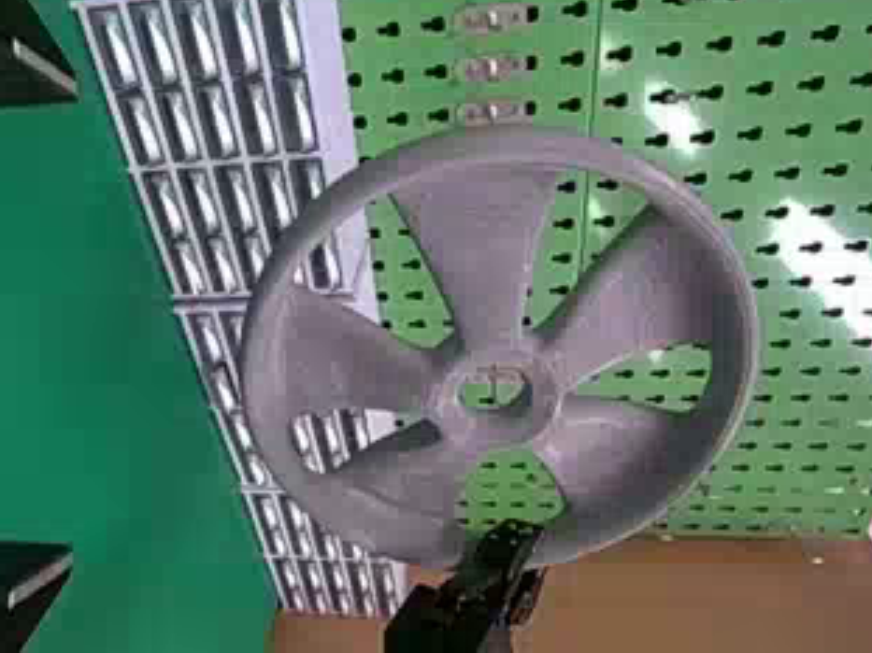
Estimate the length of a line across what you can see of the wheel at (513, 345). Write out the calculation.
Physical size ≈ 27.5 cm
Opposite edges: (241, 353), (757, 339)
Size in pixels = √((757 - 241)² + (353 - 339)²) = 516 px
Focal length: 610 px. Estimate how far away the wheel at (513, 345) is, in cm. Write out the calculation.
Depth = focal length · physical size / size in pixels = 610 · 27.5 / 516 = 32.5 cm
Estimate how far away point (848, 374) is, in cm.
83.8
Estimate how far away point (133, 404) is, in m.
0.678
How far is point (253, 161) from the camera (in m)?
0.620
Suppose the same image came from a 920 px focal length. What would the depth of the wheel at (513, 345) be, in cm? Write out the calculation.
Depth = focal length · physical size / size in pixels = 920 · 27.5 / 516 = 49.0 cm
